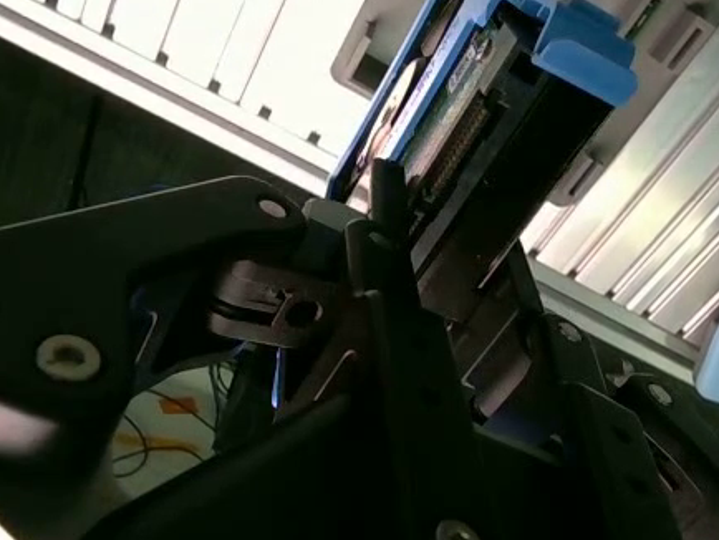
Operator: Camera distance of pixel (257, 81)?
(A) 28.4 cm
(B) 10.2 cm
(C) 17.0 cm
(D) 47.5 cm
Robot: (D)
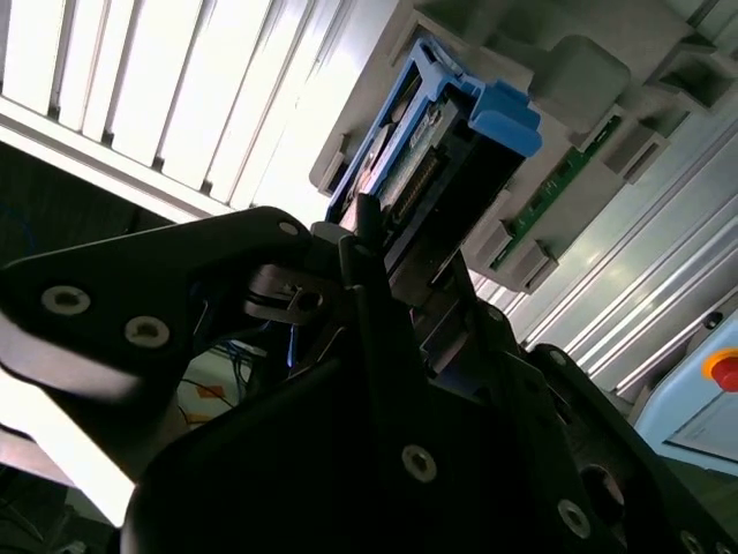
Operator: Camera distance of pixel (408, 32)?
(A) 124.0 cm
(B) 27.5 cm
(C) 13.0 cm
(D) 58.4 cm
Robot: (B)
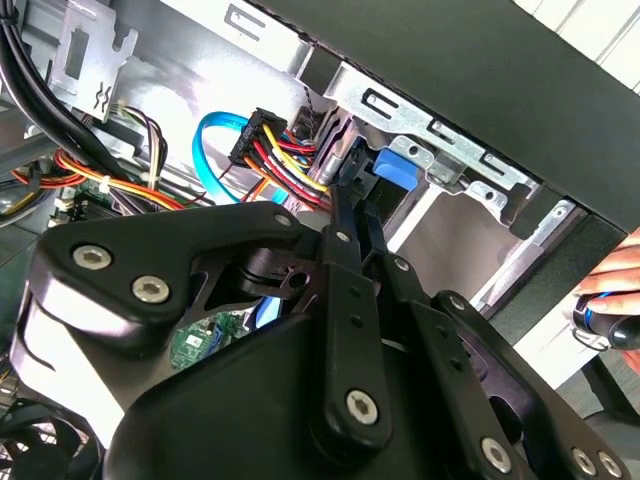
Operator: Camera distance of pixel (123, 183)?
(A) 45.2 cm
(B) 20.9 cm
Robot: (B)
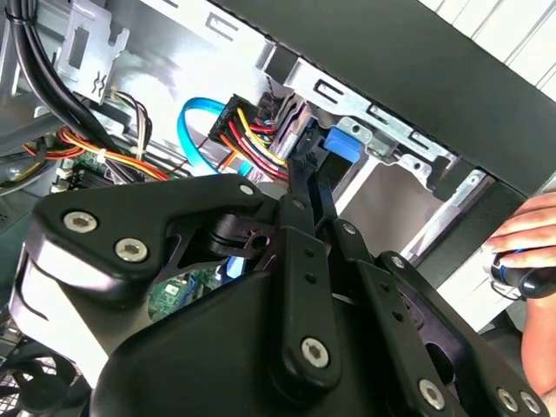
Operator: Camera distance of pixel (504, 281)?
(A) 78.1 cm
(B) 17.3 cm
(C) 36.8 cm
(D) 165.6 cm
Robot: (C)
